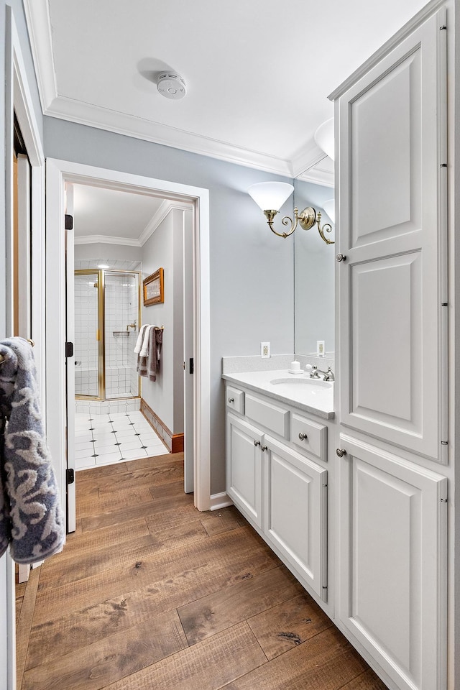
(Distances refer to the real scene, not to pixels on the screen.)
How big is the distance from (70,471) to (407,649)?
1.79 meters

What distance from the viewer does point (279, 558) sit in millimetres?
1747

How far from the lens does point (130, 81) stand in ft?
5.41

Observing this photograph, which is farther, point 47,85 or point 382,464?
point 47,85

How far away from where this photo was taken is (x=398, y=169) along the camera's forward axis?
1.01 m

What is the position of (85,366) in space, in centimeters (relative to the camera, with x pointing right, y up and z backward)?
(-214, -32, -508)

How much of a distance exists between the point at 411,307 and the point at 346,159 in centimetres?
61

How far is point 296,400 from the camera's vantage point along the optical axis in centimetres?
150

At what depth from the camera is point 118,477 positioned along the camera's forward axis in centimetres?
275

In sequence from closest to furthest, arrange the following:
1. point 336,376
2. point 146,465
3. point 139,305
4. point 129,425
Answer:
point 336,376 → point 146,465 → point 129,425 → point 139,305

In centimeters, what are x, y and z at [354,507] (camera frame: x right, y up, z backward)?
(43, -56, -119)

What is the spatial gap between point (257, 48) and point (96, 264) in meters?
3.98

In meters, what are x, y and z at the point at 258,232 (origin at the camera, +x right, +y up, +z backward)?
(0.20, 0.78, -2.38)

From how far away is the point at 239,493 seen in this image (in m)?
2.12

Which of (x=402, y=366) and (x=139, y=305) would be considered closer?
(x=402, y=366)

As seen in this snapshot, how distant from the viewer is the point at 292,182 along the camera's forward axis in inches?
98.9

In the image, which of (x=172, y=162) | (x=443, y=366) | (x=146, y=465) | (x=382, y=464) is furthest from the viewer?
(x=146, y=465)

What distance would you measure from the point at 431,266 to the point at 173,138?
177 cm

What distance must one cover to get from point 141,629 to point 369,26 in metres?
2.57

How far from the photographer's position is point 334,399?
4.25 feet

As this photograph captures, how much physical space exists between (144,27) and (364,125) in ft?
3.19

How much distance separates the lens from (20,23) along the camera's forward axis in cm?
112

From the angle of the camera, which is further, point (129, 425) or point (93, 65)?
point (129, 425)
